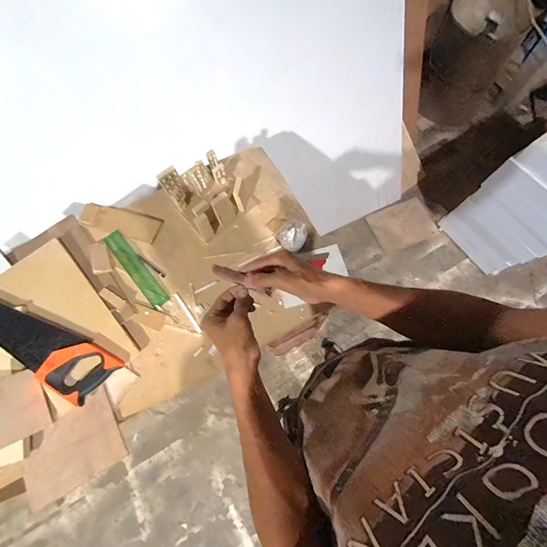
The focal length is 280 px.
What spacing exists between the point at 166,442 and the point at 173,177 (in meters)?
1.200

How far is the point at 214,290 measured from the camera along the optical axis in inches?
28.14

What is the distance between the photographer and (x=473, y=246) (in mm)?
1498

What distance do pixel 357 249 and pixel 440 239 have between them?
495mm

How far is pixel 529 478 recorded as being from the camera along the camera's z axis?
6.48 inches

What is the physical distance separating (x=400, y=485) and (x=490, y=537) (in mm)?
63

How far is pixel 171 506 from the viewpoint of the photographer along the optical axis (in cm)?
122.9

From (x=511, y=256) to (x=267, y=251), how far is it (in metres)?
1.248

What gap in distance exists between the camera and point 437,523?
176mm

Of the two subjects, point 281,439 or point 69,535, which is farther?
point 69,535

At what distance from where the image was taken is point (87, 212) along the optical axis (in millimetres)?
778

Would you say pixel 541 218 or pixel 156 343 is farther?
pixel 541 218

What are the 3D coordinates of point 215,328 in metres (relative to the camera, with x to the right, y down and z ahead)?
(-0.086, 0.081, 0.416)

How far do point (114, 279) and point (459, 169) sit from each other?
2.130 m

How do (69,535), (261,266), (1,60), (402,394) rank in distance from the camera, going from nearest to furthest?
1. (402,394)
2. (261,266)
3. (1,60)
4. (69,535)

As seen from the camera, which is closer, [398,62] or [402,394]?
[402,394]

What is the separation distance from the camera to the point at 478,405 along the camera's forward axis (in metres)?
0.217

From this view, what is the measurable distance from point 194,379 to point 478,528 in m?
0.563

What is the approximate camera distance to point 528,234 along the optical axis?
1153 millimetres

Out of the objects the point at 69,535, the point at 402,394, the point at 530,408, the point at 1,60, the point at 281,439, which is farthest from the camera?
the point at 69,535

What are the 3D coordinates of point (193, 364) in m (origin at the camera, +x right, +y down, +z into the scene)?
(-0.185, 0.211, 0.647)

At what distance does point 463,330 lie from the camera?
0.357 m

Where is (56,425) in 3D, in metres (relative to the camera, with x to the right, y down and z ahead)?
(-0.457, 0.322, 0.593)
